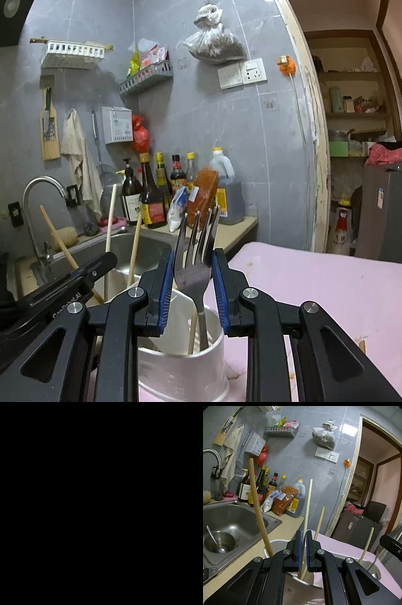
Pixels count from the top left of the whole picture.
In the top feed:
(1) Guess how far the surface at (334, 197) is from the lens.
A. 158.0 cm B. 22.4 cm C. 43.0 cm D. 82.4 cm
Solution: A.
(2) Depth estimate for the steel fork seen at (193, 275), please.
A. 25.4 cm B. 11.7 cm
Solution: B.
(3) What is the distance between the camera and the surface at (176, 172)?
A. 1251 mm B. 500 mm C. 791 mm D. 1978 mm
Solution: C.
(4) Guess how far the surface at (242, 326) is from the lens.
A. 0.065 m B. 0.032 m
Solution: A.
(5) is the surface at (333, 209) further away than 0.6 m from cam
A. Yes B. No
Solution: A.
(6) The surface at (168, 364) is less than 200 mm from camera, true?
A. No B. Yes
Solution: B.
